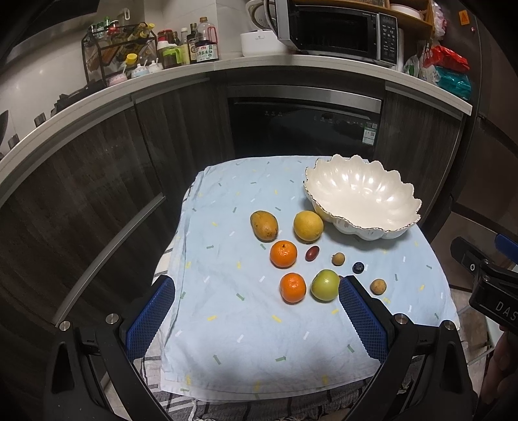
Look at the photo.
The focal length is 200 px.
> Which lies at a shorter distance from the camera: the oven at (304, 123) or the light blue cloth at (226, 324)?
light blue cloth
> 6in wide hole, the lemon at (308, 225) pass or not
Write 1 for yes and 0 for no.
1
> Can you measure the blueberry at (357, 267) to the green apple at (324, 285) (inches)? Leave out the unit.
3.6
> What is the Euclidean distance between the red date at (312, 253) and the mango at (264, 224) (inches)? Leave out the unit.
4.1
